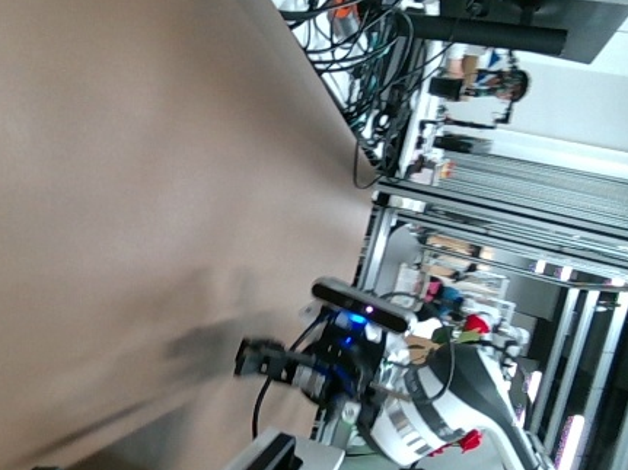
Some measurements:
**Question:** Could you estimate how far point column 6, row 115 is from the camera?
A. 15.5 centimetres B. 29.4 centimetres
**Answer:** B. 29.4 centimetres

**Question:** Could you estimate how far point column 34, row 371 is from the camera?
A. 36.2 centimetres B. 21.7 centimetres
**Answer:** A. 36.2 centimetres

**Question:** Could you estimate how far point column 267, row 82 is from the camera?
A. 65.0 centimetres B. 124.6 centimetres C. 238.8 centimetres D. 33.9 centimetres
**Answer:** A. 65.0 centimetres

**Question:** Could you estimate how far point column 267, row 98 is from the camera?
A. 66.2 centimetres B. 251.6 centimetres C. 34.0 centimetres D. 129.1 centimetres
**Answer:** A. 66.2 centimetres

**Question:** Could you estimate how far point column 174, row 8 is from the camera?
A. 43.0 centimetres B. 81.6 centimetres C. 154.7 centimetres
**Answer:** A. 43.0 centimetres

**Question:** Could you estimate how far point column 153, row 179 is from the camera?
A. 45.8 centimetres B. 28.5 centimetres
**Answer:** A. 45.8 centimetres

